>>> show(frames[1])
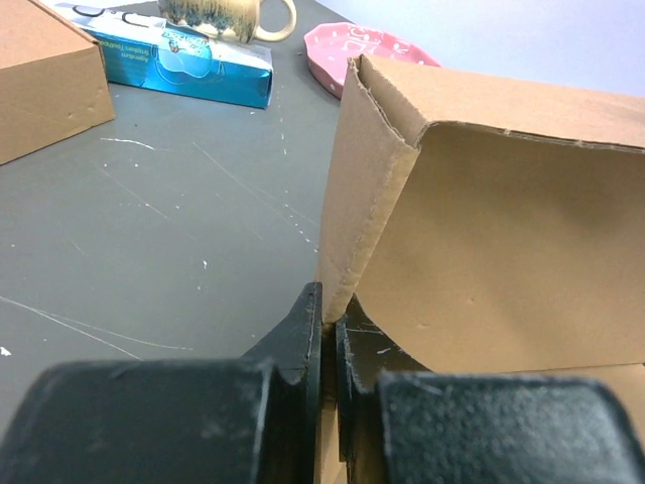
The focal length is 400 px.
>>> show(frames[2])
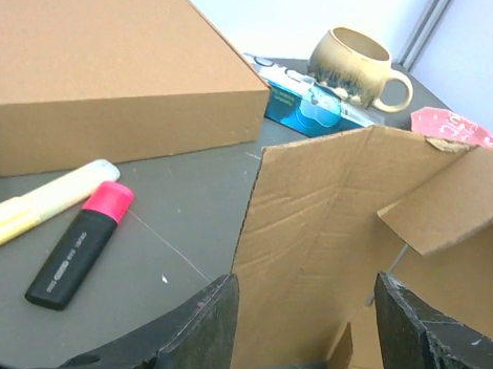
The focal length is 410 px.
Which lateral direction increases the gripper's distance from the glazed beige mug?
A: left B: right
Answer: A
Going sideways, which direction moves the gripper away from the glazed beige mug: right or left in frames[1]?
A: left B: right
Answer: B
